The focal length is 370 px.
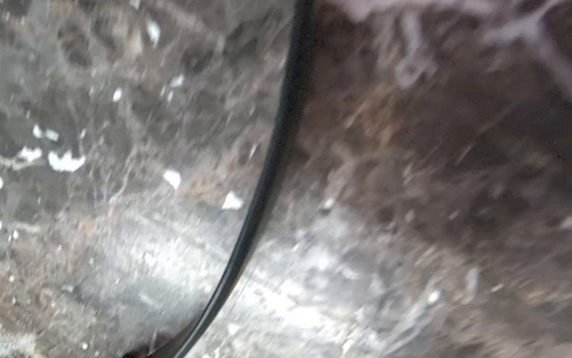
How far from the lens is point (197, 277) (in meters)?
0.166

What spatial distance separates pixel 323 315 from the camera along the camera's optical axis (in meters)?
0.159

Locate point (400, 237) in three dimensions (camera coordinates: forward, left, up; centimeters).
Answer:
(14.9, -4.0, -2.1)

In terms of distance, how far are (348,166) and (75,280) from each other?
148 mm

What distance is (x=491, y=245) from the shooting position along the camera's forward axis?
0.145 metres

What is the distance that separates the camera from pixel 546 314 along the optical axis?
14.6 cm

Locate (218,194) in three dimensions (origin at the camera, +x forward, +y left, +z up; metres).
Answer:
(0.157, 0.030, -0.006)

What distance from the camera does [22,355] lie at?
197 millimetres

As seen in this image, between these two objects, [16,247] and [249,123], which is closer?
[249,123]

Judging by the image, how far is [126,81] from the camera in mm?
154

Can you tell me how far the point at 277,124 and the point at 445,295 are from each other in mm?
86

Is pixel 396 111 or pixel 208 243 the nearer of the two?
pixel 396 111

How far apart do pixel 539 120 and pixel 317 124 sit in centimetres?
6.5

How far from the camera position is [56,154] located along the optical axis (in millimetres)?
166

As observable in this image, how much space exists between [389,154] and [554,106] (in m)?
0.046

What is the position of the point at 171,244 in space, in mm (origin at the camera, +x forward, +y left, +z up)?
(165, 53, -28)

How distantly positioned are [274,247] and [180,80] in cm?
7.4

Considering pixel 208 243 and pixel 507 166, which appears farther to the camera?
pixel 208 243

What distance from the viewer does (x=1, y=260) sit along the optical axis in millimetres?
185

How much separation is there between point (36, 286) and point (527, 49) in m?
0.235

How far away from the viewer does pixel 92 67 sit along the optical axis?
156mm
